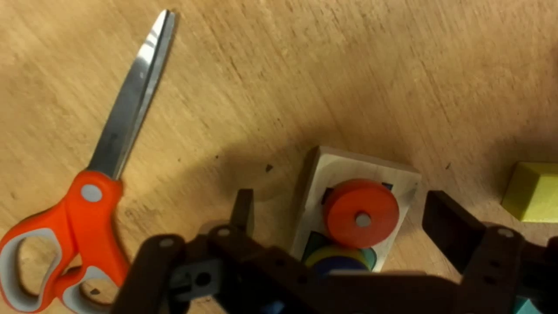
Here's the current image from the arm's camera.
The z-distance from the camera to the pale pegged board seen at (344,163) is 15.8 cm.
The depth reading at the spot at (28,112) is 16.0 cm.
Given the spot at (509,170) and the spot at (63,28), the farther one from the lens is the spot at (509,170).
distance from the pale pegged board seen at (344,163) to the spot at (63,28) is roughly 14.3 cm
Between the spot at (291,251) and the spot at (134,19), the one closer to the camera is the spot at (134,19).
